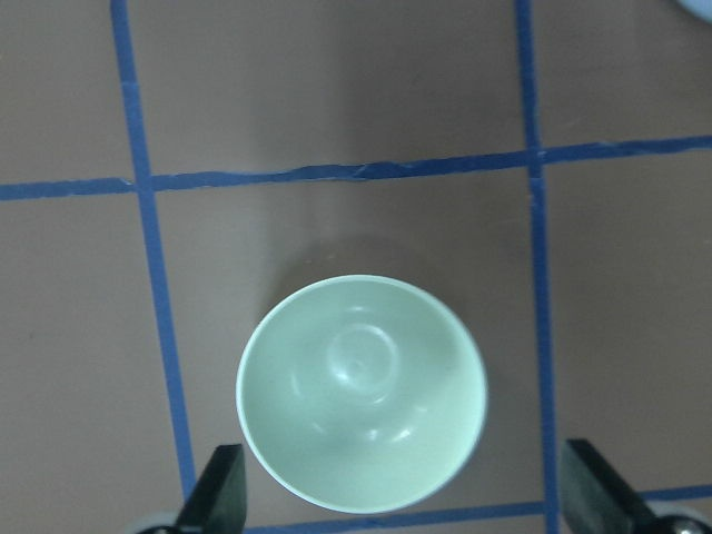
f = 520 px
The camera's distance to the spot at column 626, row 61 comes out to 12.4 inches.
The spot at column 612, row 71 is at a depth of 12.4 inches.
The z-distance from the camera to the spot at column 88, row 381 is 12.9 inches.
Looking through the camera, the spot at column 656, row 496 is about 14.1 inches away.
Measured from the camera, the spot at column 679, row 404 is 13.7 inches away.
Looking through the camera, the spot at column 139, row 344 is about 12.8 inches away.
